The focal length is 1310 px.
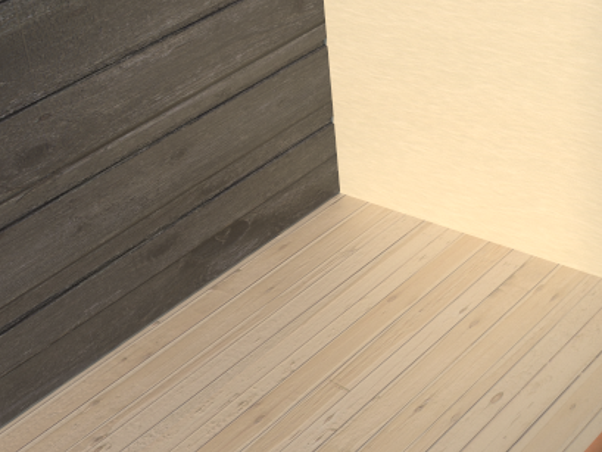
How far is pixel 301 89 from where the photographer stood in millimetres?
1929

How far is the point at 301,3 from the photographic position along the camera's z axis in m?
1.88

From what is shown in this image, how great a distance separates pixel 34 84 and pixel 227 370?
0.44 m

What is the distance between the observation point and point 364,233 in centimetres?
197

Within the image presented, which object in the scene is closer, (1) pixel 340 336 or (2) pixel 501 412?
(2) pixel 501 412

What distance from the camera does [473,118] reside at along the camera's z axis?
1.83m

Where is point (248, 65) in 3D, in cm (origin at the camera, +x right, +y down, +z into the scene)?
(-7, -22, 182)

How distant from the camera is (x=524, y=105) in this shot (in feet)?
5.78

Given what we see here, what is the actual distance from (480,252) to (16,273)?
2.20 ft

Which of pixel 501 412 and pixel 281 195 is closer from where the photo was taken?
pixel 501 412

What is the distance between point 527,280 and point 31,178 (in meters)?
0.69

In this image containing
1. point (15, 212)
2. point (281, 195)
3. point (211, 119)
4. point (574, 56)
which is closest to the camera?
point (15, 212)

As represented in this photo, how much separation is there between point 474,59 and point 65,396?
70 centimetres

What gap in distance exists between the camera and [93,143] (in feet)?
5.38

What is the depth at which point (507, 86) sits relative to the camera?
177 cm

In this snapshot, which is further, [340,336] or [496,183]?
[496,183]

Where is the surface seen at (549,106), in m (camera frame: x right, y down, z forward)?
(0.33, -0.16, 1.74)

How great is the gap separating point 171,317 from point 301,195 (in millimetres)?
307

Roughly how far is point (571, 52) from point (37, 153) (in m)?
0.68

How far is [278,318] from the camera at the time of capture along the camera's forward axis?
179 centimetres

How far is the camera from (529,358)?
5.45 feet

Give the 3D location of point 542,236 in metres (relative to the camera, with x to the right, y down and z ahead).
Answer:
(0.34, 0.01, 1.84)

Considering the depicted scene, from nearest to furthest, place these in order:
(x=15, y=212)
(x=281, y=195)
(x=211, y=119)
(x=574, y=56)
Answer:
1. (x=15, y=212)
2. (x=574, y=56)
3. (x=211, y=119)
4. (x=281, y=195)
